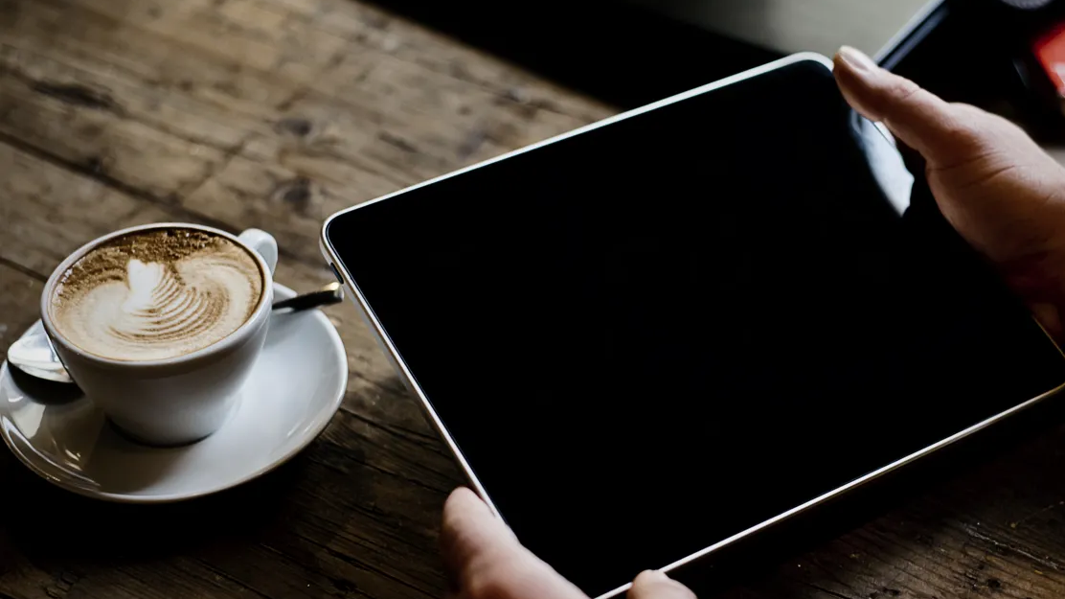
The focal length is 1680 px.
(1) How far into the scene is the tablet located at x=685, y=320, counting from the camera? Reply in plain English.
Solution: As far as I can tell, the tablet located at x=685, y=320 is 697 mm from the camera.
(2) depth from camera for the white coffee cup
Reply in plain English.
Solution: Relative to the camera, the white coffee cup sits at a depth of 658 mm.
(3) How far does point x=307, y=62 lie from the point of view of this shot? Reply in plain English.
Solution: The photo places point x=307, y=62 at a depth of 904 mm.
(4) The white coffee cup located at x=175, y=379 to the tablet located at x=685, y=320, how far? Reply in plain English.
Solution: In the real scene, the white coffee cup located at x=175, y=379 and the tablet located at x=685, y=320 are separated by 206 mm, point to point.
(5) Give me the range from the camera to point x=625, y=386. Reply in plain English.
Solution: The depth of point x=625, y=386 is 672 mm.
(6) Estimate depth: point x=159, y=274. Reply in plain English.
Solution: The z-distance from the camera to point x=159, y=274 is 692 mm.
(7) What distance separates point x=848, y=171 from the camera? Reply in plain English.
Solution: As far as I can tell, point x=848, y=171 is 763 mm from the camera.
